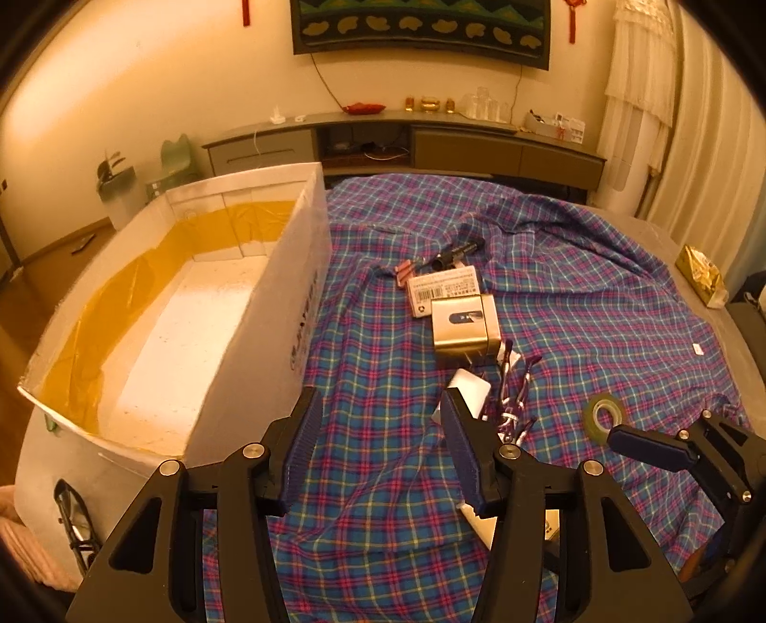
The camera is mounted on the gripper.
Tell me how wide the box @ (467, 325) is. Give it in centimetres. Round it. Tell me briefly.
Best guess: 5 centimeters.

For this image, determine the depth of the plaid cloth. Give it in centimetres. Round it. Tell me briefly.
Approximately 14 centimeters.

